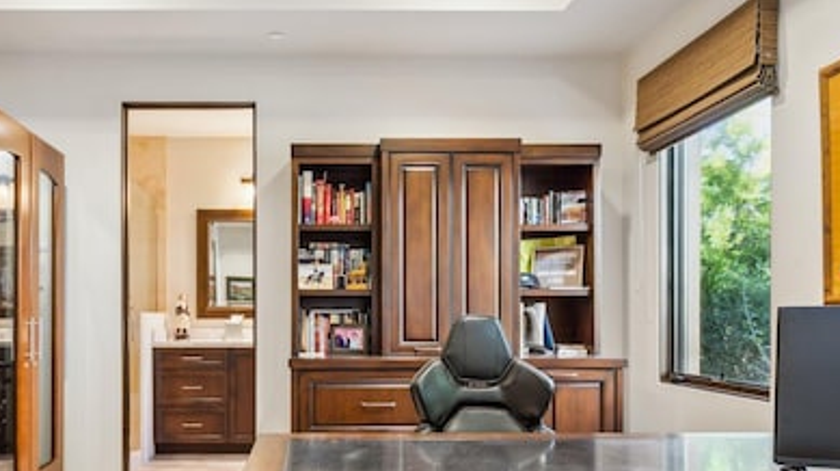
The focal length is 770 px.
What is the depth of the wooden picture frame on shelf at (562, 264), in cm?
474.2
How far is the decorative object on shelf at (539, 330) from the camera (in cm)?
466.0
